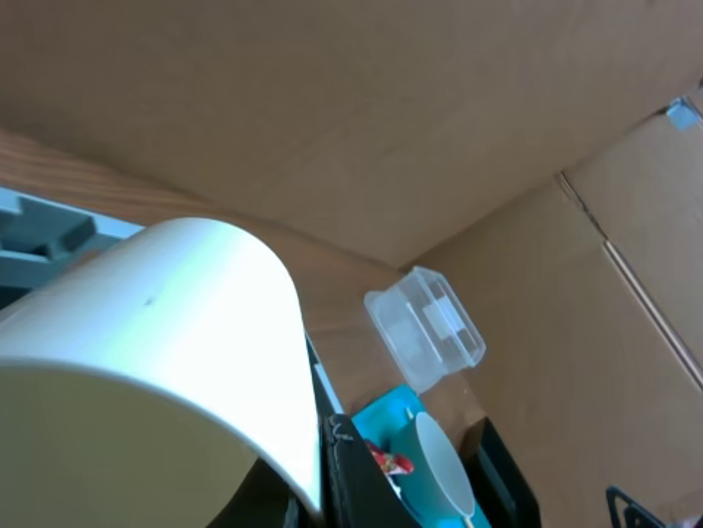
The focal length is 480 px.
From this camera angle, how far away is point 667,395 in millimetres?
1106

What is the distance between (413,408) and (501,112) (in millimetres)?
435

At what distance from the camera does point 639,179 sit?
1.158 metres

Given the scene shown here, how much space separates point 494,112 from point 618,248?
0.681m

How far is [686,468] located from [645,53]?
884 mm

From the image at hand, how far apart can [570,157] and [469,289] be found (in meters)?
0.397

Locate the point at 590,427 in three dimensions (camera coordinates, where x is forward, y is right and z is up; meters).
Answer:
(1.152, 0.561, -0.385)

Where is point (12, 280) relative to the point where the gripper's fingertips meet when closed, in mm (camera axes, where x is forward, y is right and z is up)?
(76, -121, 28)

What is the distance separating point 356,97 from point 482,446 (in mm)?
752

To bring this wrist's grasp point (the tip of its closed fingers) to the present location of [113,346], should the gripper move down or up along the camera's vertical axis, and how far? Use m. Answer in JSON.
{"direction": "up", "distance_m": 0.022}

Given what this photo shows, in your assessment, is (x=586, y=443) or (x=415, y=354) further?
(x=586, y=443)

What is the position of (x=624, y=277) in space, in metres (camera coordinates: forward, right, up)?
(1.152, 0.635, -0.033)

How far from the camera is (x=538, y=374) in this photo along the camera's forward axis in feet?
3.947

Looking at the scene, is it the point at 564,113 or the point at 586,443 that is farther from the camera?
the point at 586,443

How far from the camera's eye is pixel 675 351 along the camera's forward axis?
110.5 cm

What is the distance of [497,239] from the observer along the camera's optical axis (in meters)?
1.260

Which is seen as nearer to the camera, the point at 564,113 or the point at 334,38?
the point at 334,38

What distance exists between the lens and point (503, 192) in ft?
3.608

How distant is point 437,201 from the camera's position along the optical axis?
0.912 metres

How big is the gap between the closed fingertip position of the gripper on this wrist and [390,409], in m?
0.548

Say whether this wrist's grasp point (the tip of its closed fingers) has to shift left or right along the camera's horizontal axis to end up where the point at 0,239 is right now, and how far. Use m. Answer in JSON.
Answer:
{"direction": "left", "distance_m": 0.112}

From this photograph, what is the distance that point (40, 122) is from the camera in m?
0.307

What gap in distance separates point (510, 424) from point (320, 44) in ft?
3.618

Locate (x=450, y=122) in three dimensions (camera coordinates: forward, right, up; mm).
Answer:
(623, 126, 182)

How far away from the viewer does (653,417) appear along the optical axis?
3.646ft

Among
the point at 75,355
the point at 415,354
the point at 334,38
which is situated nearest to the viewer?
the point at 75,355

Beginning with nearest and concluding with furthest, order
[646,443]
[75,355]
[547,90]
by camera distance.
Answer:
1. [75,355]
2. [547,90]
3. [646,443]
